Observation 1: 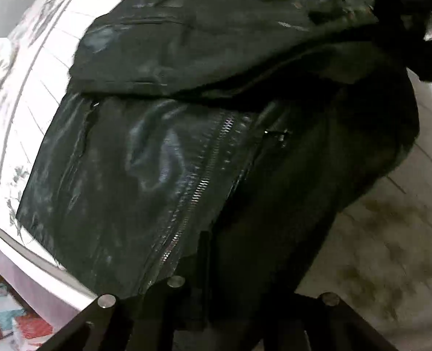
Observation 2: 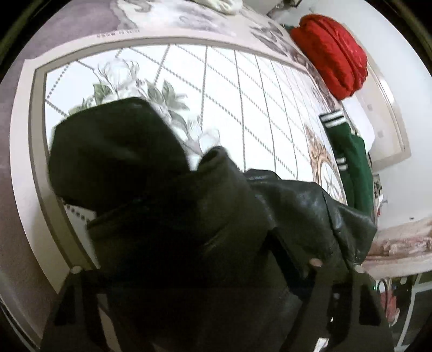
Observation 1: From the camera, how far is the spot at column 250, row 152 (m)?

0.165 m

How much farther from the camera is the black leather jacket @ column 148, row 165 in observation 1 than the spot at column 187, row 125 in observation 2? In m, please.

0.042 m

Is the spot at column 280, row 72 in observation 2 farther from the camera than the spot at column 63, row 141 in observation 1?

yep

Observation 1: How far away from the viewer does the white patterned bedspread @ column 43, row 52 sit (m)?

0.345 m

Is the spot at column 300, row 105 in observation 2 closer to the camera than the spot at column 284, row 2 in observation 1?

nope

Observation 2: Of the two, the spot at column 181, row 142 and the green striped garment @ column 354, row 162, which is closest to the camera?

the spot at column 181, row 142

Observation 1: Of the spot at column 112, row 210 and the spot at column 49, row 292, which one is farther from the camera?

the spot at column 49, row 292

